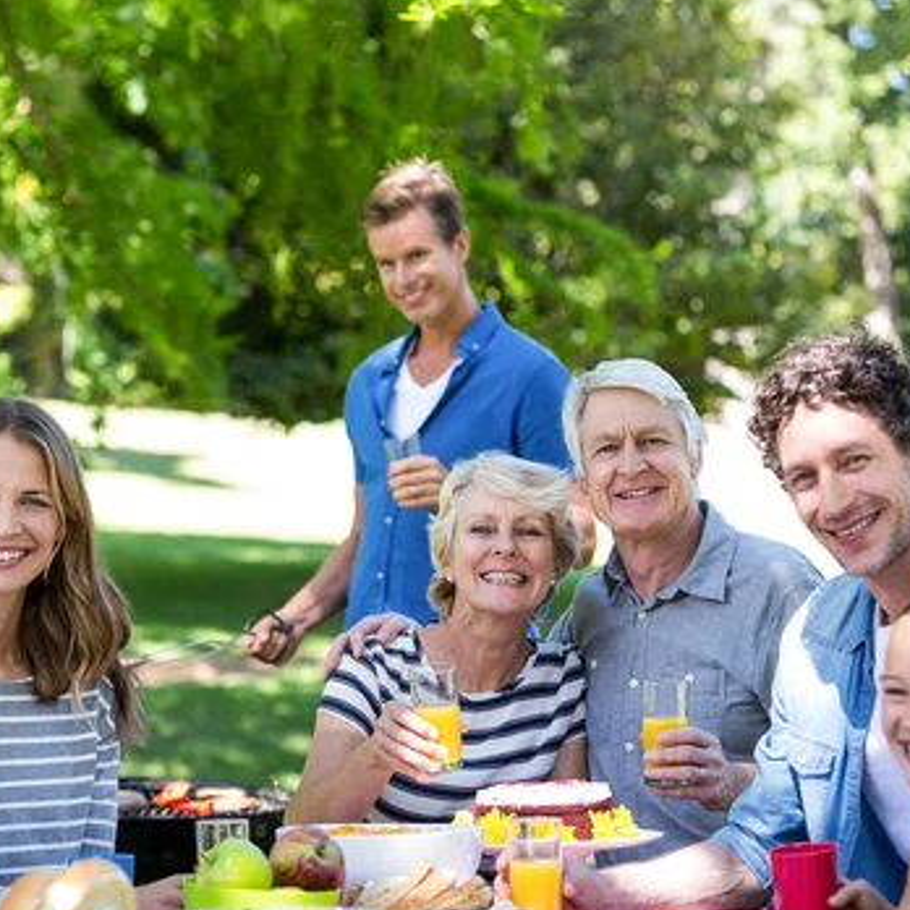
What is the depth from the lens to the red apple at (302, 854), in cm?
350.6
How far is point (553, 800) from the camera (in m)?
3.969
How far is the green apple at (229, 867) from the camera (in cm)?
346.3
